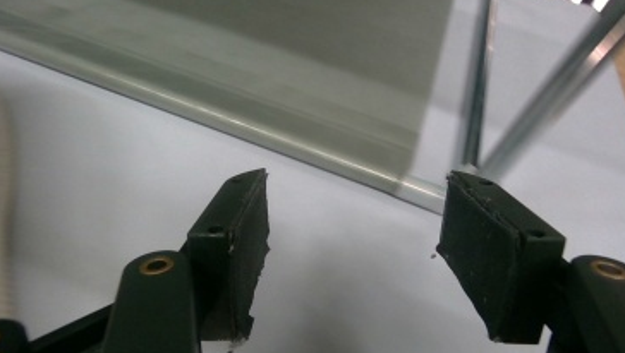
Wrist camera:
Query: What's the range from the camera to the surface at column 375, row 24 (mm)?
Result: 257 millimeters
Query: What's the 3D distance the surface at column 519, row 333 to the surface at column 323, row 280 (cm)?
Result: 7.8 centimeters
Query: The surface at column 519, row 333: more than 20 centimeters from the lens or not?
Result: no
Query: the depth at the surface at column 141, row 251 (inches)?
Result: 5.5 inches
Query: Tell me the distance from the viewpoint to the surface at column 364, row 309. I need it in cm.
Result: 13.7 centimeters
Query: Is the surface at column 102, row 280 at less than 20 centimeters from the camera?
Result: yes
